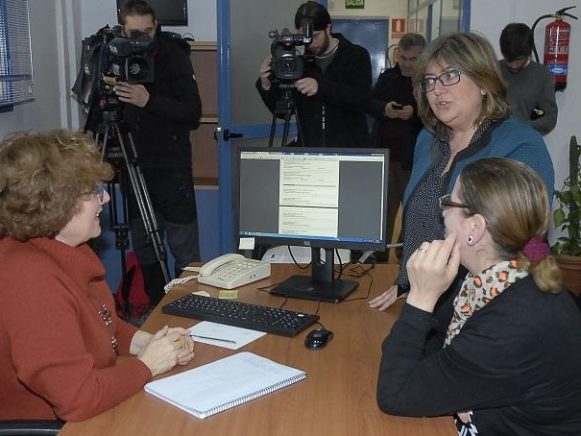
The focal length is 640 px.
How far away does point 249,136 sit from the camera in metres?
3.82

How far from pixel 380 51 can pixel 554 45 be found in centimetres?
332

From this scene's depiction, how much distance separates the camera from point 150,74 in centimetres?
313

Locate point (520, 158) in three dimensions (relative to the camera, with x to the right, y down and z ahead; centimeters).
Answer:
(67, -17, 186)

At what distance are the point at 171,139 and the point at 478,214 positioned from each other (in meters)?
2.33

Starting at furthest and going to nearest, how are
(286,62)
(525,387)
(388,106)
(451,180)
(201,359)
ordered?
(388,106), (286,62), (451,180), (201,359), (525,387)

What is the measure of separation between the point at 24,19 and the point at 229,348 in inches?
95.3

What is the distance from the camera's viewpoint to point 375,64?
7167 millimetres

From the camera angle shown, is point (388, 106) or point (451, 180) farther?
point (388, 106)

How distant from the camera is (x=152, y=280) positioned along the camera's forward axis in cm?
354

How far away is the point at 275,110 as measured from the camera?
3.22 metres

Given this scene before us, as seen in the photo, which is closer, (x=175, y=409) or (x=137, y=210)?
(x=175, y=409)

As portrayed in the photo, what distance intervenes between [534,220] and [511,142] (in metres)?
0.63

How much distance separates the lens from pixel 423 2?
620 centimetres

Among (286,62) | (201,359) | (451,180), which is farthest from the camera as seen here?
(286,62)

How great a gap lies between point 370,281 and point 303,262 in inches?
14.0

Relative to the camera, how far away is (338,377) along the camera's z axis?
143 centimetres

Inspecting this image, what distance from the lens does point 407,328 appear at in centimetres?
132

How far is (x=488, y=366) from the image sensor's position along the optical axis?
1.21m

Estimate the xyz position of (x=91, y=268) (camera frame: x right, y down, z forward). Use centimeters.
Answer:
(-46, 12, 148)

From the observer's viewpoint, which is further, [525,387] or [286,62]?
[286,62]

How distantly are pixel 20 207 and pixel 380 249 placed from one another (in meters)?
1.05

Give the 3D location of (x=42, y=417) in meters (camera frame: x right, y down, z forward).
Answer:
(-0.55, 0.44, 1.43)
